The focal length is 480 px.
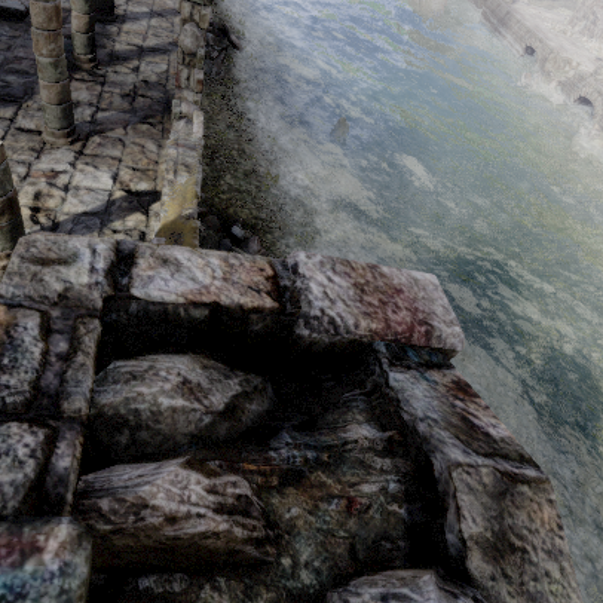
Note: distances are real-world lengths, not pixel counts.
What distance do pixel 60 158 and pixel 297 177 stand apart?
28.9 ft

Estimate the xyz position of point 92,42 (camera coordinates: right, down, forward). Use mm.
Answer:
(-5582, -6919, 11467)

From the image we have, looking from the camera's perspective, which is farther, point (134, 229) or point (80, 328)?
point (134, 229)

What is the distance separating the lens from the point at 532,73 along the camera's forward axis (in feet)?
106

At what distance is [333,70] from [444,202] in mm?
11293

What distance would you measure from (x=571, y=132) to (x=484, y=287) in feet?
54.9

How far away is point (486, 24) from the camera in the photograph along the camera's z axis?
1518 inches

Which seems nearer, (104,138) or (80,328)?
(80,328)

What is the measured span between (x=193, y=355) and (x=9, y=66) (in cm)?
1358

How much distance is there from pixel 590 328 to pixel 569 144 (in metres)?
14.3

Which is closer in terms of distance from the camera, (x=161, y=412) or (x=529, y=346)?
(x=161, y=412)

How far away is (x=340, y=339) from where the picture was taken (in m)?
1.44

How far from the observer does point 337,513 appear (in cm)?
111

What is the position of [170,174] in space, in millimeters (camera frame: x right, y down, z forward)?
(-2369, -2293, 8108)

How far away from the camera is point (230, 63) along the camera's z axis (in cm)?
2021

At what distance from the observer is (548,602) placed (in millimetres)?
1107

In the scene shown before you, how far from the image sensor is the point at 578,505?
1183cm

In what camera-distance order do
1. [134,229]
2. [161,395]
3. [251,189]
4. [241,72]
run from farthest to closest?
[241,72]
[251,189]
[134,229]
[161,395]

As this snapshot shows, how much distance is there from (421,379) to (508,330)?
48.9 ft

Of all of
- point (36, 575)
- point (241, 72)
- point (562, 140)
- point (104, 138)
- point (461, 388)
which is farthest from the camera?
point (562, 140)

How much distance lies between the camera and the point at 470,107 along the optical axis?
26.4 metres

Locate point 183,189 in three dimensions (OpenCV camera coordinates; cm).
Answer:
(-206, -196, 788)

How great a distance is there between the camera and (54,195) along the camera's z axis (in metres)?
8.78
